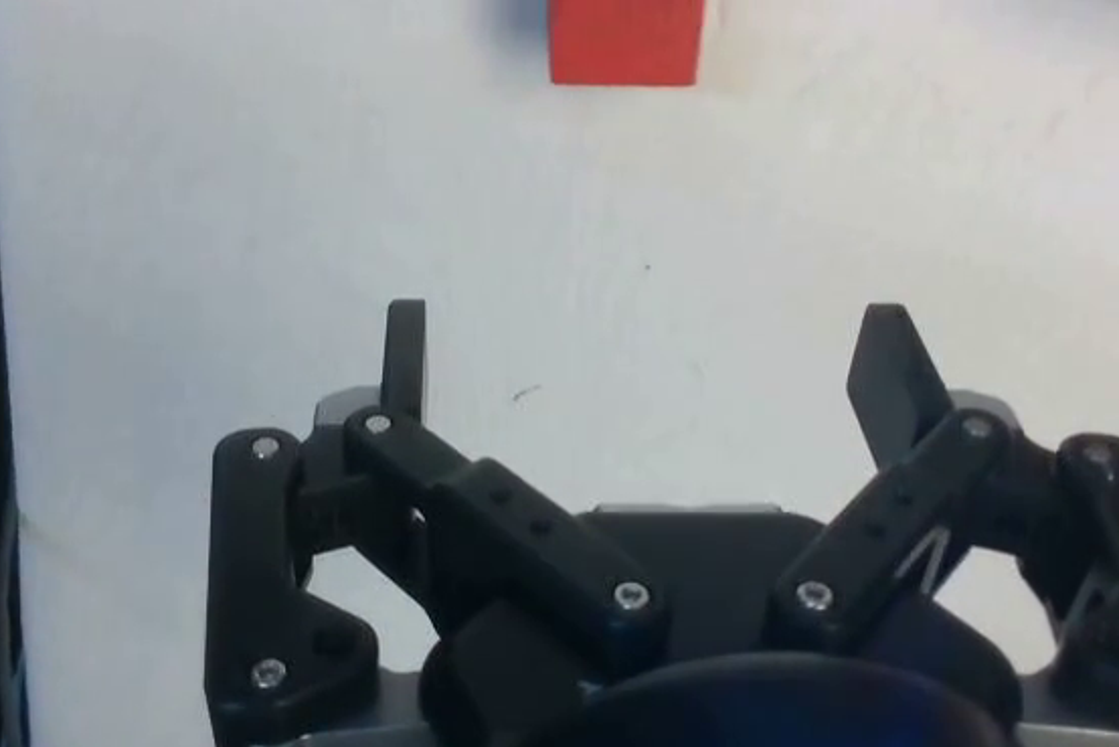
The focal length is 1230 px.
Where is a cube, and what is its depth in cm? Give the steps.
Location: (630, 41)
Opposite edges: (549, 40), (701, 40)
Span in the image = 701 - 549 = 152 px
Actual span ~ 5.0 cm
Distance from the camera = focal length * actual span / span in the image = 1230 * 5.0 / 152 = 40.5 cm
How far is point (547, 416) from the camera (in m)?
0.569
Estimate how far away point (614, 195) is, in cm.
49.7
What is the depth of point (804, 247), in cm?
51.2
